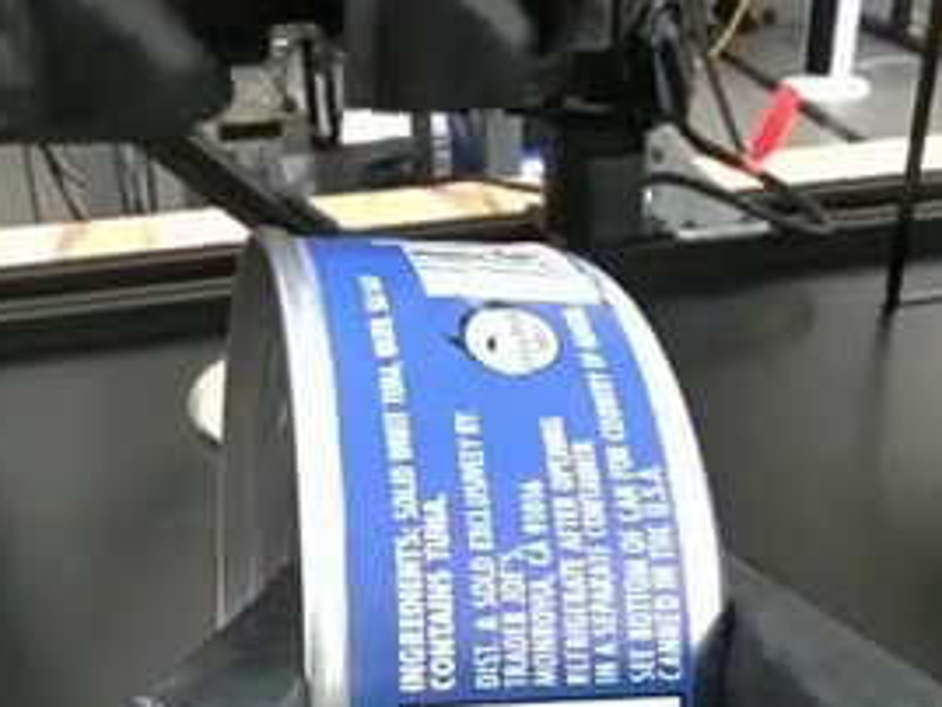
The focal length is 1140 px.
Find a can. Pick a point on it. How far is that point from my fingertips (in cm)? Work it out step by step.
Where the fingertips would meet: at (536, 614), depth ≈ 10.9 cm
Can: at (463, 449), depth ≈ 8.9 cm
Ahead = object depth - fingertip depth = 8.9 - 10.9 = -2.0 cm
Right of the fingertips ≈ -0.8 cm
Down from the fingertips ≈ -1.6 cm
Distance = √(ahead² + right² + down²) = √((-2.0)² + (-0.8)² + (-1.6)²) = 2.7 cm
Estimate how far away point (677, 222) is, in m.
0.598
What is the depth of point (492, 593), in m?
0.084
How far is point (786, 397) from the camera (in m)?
0.480
